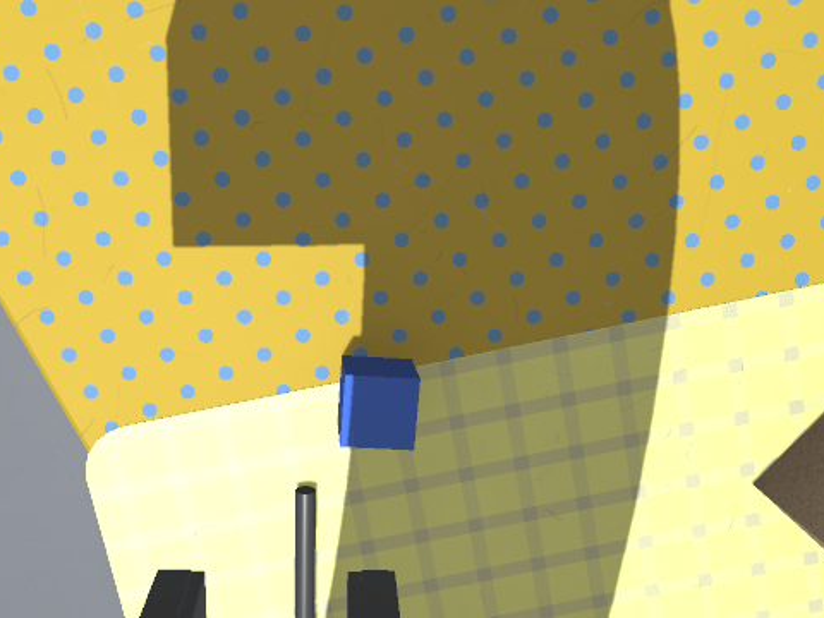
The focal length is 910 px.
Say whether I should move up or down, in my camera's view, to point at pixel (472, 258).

up

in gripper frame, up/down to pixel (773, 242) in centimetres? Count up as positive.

+3.6

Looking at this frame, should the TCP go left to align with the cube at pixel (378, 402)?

No

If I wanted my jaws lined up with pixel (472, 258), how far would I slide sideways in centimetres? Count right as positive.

+5.2

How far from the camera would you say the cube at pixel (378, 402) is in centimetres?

27.2

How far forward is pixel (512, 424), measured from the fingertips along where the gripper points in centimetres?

14.8

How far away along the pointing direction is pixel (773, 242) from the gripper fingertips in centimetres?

15.3

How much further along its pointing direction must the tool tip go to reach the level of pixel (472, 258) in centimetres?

14.9

